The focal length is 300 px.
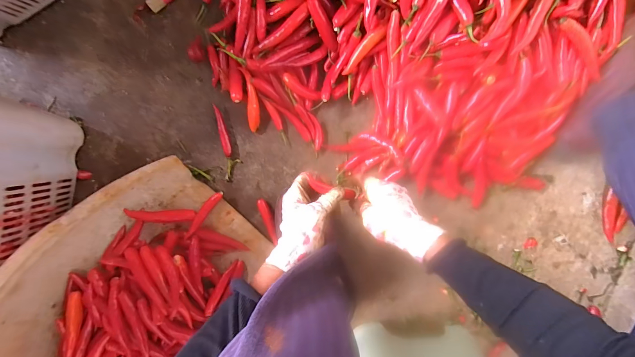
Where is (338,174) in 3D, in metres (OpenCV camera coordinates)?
(0.038, -0.007, 0.532)

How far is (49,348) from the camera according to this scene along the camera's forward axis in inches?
19.15

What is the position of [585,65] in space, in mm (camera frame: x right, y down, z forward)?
(405, -172, 449)

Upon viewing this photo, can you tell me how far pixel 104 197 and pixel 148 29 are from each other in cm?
29.8

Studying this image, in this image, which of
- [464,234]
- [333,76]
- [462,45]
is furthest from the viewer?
[464,234]

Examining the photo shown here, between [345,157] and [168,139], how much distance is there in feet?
1.056

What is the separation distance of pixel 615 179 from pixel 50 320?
88.3 centimetres

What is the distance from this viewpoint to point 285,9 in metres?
0.456

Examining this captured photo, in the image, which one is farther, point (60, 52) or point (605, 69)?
point (60, 52)

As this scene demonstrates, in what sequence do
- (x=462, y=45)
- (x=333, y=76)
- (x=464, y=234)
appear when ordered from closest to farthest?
(x=462, y=45), (x=333, y=76), (x=464, y=234)

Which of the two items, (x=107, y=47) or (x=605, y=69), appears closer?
(x=605, y=69)

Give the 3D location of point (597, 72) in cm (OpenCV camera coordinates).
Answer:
(42.8, -16.3, 45.3)

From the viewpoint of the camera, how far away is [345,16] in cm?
43.4

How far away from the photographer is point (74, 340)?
485 millimetres

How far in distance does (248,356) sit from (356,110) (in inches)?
16.99

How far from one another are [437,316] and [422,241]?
0.294 m

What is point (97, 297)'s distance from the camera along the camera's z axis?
0.489 meters

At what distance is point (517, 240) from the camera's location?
539mm

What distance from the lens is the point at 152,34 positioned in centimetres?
52.0

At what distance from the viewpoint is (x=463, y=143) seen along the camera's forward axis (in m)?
0.493

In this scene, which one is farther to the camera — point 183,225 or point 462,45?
point 183,225

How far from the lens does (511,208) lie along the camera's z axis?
0.535m

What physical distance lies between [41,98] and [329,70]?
507mm
